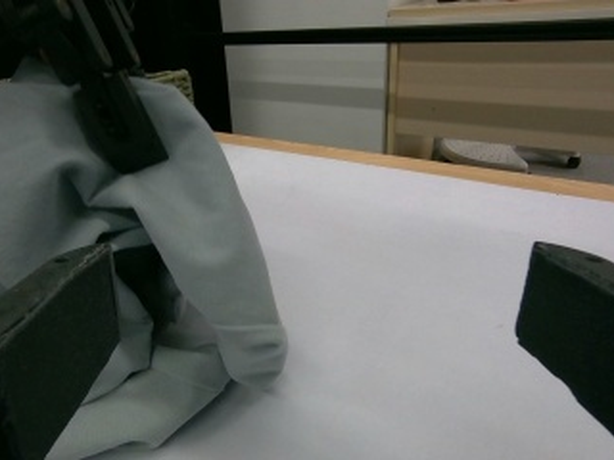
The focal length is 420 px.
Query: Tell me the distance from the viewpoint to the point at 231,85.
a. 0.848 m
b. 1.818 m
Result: b
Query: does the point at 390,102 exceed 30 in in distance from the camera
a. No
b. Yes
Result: b
